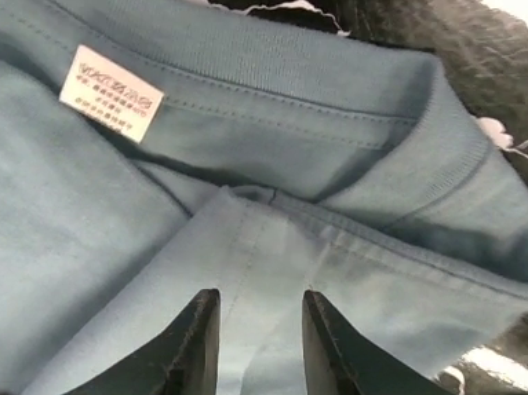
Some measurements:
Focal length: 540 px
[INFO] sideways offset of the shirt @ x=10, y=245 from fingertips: Left: 4 inches.
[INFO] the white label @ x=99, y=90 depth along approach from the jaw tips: 2 inches.
